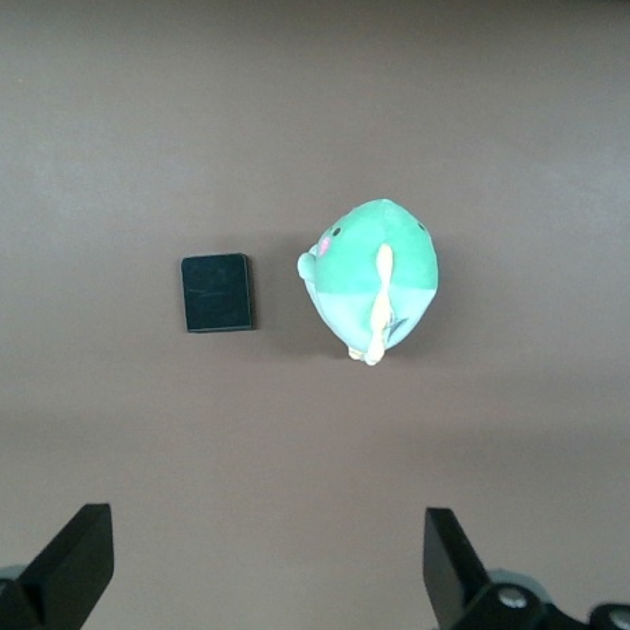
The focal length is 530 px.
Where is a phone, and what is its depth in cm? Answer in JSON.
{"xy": [217, 293], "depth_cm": 58.0}
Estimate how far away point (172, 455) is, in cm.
62.7
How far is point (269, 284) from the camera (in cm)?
59.6
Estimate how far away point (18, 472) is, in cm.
63.3
